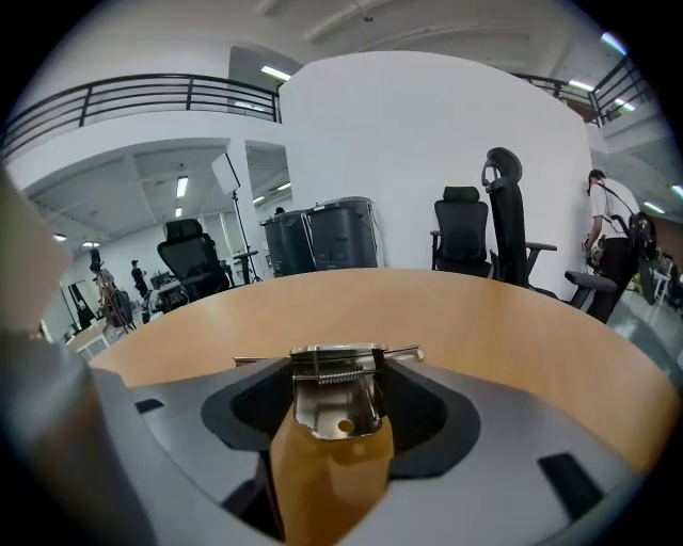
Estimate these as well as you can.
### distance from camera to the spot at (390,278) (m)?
The depth is 0.376m.

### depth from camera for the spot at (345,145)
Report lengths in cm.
Looks like 177.8cm.

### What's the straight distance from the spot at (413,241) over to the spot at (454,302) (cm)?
About 172.7cm apart.

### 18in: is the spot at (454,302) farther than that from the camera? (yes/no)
No.

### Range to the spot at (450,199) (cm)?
Somewhere near 133.4cm.

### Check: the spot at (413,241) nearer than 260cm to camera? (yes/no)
Yes.

